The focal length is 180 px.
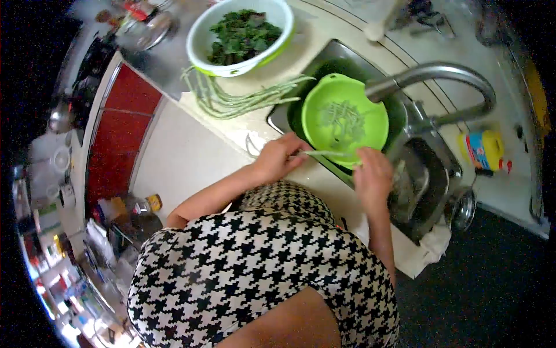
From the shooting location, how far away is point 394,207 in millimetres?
486

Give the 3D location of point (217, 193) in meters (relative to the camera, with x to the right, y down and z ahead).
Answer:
(-0.127, 0.032, 0.323)

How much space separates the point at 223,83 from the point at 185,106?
157 mm

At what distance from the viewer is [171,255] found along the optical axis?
0.159m

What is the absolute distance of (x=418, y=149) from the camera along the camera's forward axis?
18.81 inches

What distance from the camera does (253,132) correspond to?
496 millimetres

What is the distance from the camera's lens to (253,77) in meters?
0.471

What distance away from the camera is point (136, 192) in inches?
55.22

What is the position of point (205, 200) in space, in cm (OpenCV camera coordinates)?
(-15.2, 4.7, 32.1)

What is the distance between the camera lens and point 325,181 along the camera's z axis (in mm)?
501

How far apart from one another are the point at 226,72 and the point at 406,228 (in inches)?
28.83

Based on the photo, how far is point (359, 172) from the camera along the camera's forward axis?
332 millimetres

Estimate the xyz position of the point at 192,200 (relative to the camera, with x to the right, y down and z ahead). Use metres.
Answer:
(-0.184, 0.047, 0.324)

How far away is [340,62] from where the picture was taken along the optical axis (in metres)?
0.499

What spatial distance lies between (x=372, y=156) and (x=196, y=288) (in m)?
0.361
